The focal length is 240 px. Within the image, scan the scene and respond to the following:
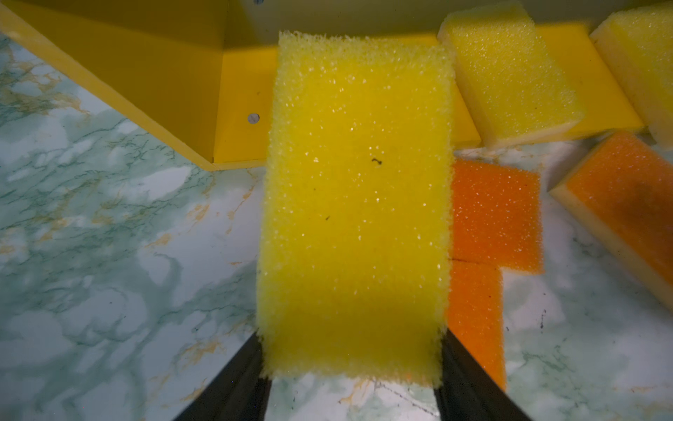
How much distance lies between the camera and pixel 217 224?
7.35 inches

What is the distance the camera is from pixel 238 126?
0.645 feet

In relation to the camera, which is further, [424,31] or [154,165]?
[424,31]

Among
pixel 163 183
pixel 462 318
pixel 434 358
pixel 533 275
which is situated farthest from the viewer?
pixel 163 183

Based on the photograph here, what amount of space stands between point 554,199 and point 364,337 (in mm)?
196

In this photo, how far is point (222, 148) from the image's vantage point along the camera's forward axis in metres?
0.191

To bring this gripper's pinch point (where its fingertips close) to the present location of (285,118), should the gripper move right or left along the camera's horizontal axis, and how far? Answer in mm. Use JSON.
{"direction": "left", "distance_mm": 24}

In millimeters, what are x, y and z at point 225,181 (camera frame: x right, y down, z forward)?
(-102, -13, 196)

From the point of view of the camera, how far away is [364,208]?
8.7cm

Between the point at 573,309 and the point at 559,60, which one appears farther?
the point at 559,60

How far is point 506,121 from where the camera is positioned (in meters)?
0.175

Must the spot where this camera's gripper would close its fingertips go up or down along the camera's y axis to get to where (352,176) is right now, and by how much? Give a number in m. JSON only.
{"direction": "up", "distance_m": 0.058}

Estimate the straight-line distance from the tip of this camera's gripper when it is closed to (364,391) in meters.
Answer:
0.092

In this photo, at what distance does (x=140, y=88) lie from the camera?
0.404 ft

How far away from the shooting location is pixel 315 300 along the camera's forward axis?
0.084 m

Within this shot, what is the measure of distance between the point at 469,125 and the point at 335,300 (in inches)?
7.01

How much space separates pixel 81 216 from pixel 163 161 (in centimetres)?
7.4

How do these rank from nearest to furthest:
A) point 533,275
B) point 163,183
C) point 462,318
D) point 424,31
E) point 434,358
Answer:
point 434,358
point 462,318
point 533,275
point 163,183
point 424,31

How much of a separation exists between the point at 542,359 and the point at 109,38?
0.981 ft

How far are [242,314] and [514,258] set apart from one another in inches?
7.51

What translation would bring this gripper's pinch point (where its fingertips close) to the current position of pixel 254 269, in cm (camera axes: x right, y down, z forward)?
(-7.0, 0.0, 8.1)

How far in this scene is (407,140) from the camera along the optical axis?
8.9 cm

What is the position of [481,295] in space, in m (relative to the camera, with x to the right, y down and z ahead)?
(0.086, 0.059, 0.152)

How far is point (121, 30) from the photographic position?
0.375 feet

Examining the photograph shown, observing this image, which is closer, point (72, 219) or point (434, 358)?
point (434, 358)

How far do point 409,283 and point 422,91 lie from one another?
68 millimetres

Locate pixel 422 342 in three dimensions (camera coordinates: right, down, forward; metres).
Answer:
(0.026, 0.047, 0.082)
